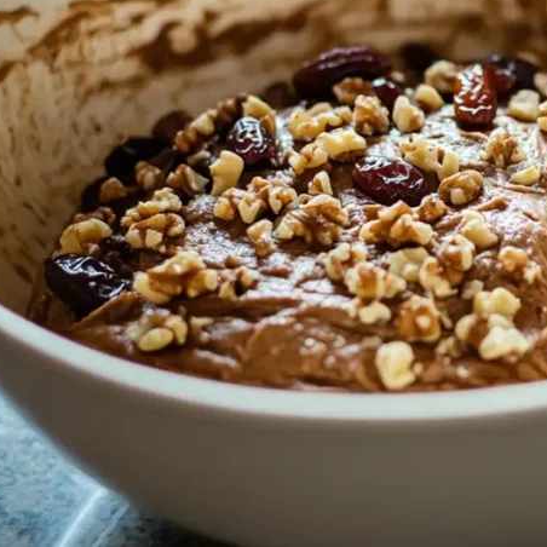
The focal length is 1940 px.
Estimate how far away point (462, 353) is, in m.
0.428
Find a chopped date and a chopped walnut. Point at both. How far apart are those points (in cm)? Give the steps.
Chopped date: at (338, 70), depth ≈ 53.1 cm
Chopped walnut: at (177, 278), depth ≈ 44.1 cm
Difference across the image ≈ 5.7 cm
Depth difference = 53.1 − 44.1 = 9.0 cm
Distance = √(difference across the image² + depth difference²) = √(5.7² + 9.0²) = 10.7 cm
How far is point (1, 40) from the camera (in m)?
0.503
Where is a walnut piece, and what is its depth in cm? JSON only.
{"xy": [314, 222], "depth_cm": 46.1}
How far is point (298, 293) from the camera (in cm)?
44.0
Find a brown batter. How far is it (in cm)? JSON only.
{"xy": [402, 260], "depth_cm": 44.3}
